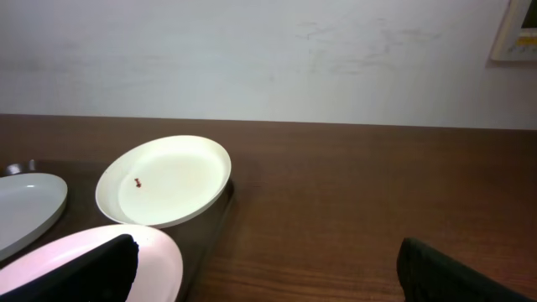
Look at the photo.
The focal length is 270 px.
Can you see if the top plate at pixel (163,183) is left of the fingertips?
Yes
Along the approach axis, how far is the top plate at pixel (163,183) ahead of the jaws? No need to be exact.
About 277 mm
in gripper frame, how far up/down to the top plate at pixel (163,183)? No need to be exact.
Down by 144 mm
